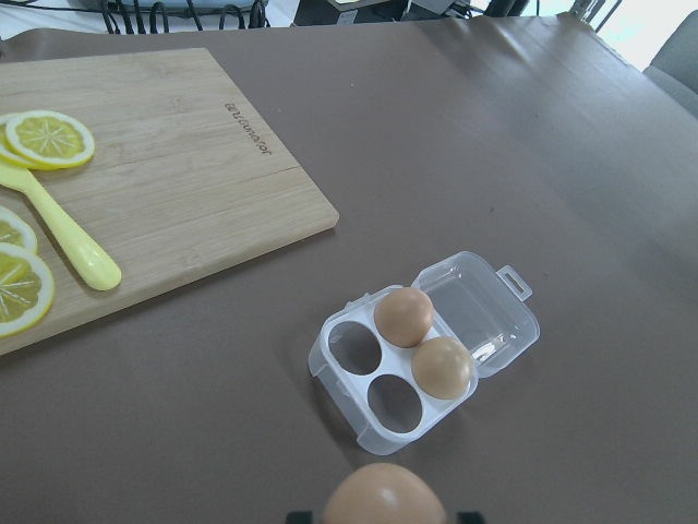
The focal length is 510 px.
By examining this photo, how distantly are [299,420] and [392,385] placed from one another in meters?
0.08

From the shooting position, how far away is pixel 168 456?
300mm

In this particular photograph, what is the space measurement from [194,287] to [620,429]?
386 millimetres

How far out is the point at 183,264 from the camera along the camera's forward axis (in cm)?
36.3

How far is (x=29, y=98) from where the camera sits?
397mm

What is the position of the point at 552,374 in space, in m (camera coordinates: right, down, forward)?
(0.184, 0.100, 0.461)

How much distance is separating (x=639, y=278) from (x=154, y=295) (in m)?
0.55

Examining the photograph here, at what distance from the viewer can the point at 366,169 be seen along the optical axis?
539 millimetres

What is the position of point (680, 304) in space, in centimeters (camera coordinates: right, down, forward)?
(40.0, 4.7, 61.2)

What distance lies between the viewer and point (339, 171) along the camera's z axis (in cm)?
52.0

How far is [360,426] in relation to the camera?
0.34 meters

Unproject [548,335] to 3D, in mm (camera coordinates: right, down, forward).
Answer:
(192, 68, 490)

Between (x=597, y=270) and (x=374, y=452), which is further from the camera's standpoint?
(x=597, y=270)

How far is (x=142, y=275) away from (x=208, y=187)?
0.338 ft

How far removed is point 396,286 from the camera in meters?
0.40

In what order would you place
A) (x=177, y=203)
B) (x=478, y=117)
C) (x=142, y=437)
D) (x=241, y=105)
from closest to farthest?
1. (x=142, y=437)
2. (x=177, y=203)
3. (x=241, y=105)
4. (x=478, y=117)

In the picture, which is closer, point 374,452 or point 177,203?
point 374,452

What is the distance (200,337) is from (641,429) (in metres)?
0.40

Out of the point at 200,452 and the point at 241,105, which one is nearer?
the point at 200,452

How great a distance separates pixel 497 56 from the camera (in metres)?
0.86

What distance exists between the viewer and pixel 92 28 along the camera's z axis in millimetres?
643

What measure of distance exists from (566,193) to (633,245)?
0.348ft

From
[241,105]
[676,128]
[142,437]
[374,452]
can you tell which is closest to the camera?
[142,437]
